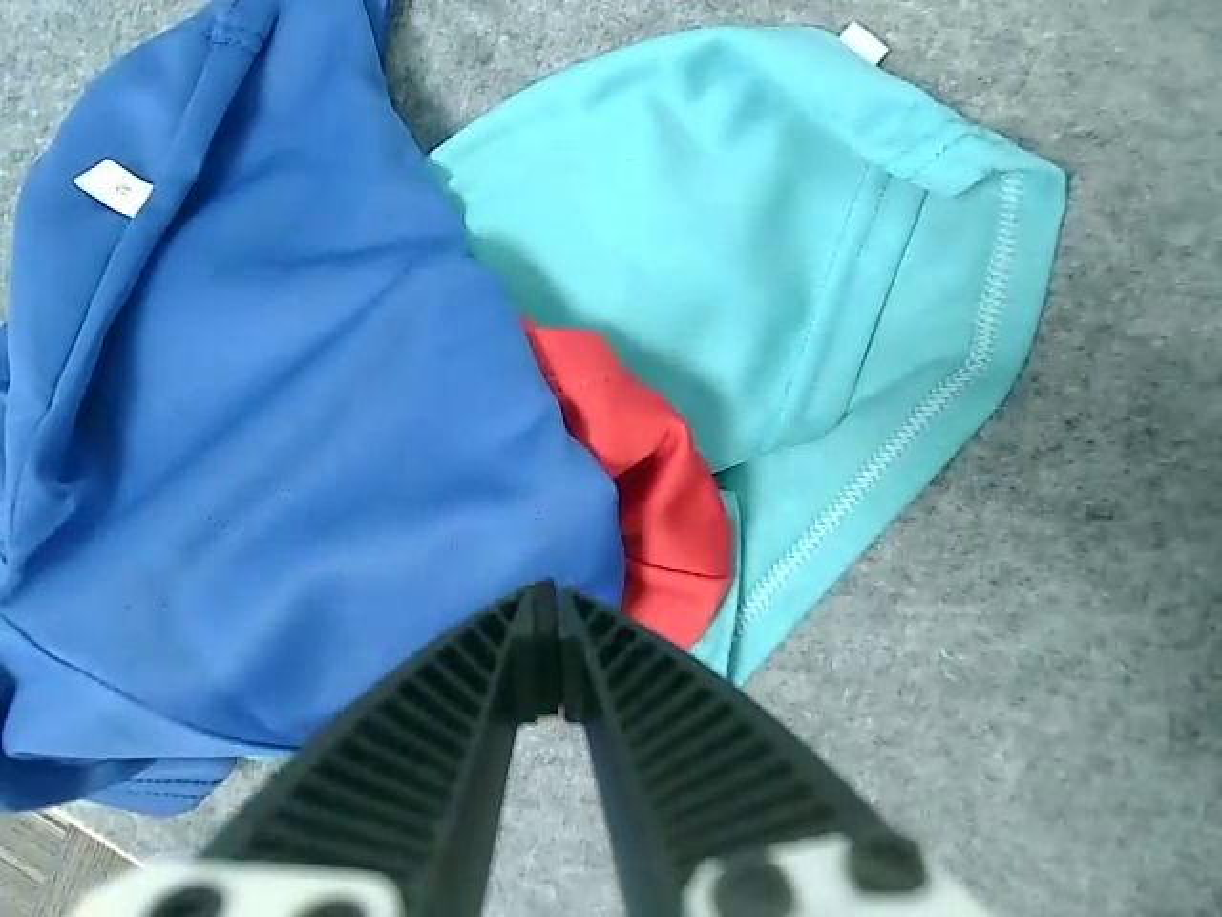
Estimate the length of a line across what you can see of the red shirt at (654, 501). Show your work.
Actual span ~ 8.0 cm
Edge pixels: (596, 335), (702, 635)
Apparent span = sqrt((702 - 596)**2 + (635 - 335)**2) = 318 px
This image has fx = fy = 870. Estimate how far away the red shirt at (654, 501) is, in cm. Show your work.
Depth = focal length * actual span / apparent span = 870 * 8.0 / 318 = 21.9 cm
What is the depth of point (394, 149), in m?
0.22
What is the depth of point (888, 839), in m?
0.08
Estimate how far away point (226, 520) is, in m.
0.19
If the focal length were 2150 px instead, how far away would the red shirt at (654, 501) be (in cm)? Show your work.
Depth = focal length * actual span / apparent span = 2150 * 8.0 / 318 = 54.1 cm
